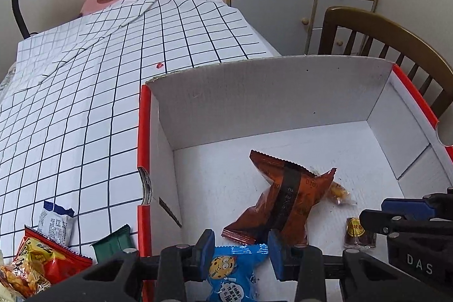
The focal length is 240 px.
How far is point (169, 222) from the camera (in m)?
0.20
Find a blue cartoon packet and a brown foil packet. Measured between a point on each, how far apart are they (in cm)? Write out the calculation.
Blue cartoon packet: at (231, 278), depth: about 17.5 cm
Brown foil packet: at (283, 207), depth: about 19.2 cm
Difference across the image: about 6.8 cm
Depth difference = 19.2 - 17.5 = 1.7 cm
Total distance = sqrt(difference across the image^2 + depth difference^2) = sqrt(6.8^2 + 1.7^2) = 7.0 cm
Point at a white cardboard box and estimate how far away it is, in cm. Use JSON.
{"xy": [352, 114], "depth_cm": 29.3}
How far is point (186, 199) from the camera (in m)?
0.26
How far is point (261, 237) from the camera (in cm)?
21.1
